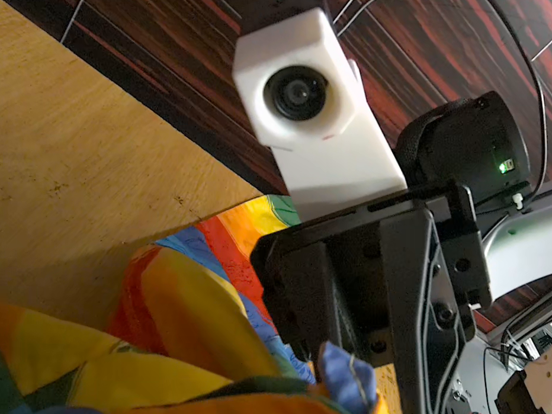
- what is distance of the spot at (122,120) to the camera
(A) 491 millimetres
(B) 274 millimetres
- (A)
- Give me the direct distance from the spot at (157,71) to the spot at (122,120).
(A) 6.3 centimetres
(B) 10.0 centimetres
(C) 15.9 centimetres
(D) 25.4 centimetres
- (B)
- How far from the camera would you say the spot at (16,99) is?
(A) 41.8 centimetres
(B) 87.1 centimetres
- (A)
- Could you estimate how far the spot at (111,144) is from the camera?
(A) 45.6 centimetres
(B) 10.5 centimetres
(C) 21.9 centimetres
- (A)
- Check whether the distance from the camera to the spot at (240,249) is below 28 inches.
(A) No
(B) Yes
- (B)
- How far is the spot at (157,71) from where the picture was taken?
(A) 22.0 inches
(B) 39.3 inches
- (A)
